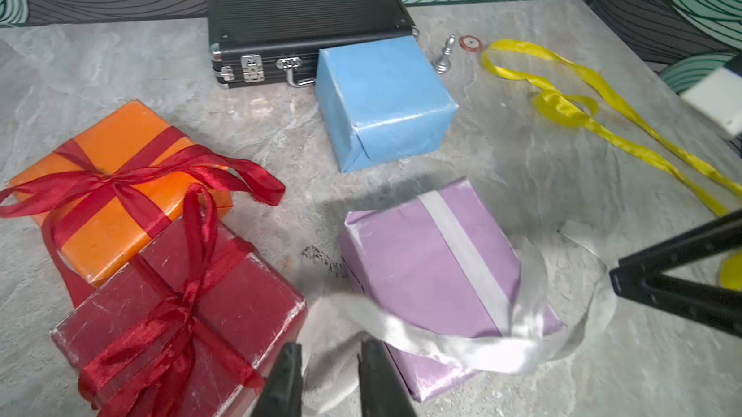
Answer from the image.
> Suppose the orange box near (110, 239) gets flicked horizontally so it leaves the picture as soon as possible. Does it go right or left?
Left
> To centre the red box near (253, 308) in the shot, which way should the camera pan, right or left?
Left
> The red box near (253, 308) lands on which side, left or right, if the image is flipped side-to-side?
Right
